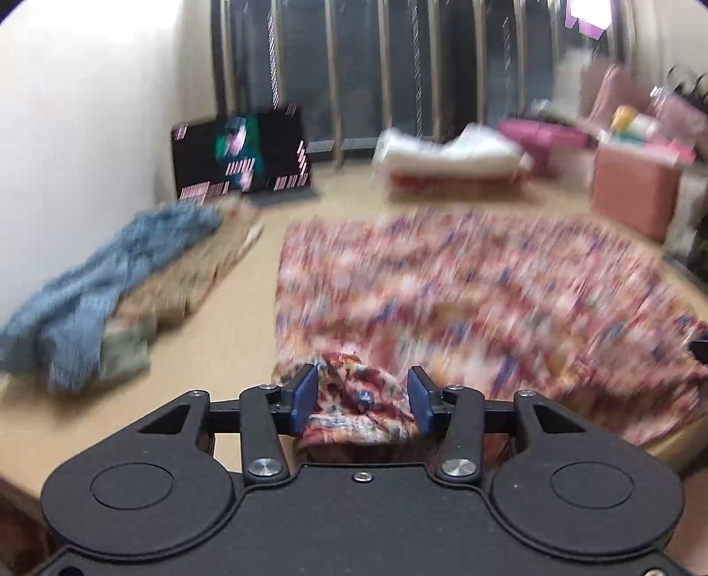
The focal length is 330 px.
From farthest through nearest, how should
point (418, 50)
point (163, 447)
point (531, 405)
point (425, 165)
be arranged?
point (418, 50), point (425, 165), point (531, 405), point (163, 447)

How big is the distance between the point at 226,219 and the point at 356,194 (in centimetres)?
24.4

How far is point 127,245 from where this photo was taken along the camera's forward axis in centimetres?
28.7

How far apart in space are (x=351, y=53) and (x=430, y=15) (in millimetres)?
229

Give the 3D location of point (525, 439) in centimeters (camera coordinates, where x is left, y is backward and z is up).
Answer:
(-3.9, -6.7, -3.6)

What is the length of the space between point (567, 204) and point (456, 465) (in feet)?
2.068

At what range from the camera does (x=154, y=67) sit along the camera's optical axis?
0.470m

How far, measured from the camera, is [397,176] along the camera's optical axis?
0.517 metres

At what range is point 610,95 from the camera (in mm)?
476

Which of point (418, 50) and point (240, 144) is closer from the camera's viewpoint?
point (240, 144)

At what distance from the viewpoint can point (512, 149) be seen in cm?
50.2

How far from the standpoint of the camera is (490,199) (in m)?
0.528

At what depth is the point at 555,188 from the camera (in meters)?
0.628

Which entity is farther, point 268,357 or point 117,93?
point 117,93

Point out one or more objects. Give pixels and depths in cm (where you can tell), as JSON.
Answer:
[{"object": "blue garment", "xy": [111, 275], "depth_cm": 23.9}, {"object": "patterned garment", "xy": [465, 284]}]

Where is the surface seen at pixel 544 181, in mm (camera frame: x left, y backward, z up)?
(-440, -681, 265)

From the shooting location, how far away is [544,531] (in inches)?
1.44

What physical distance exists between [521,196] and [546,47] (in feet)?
1.880
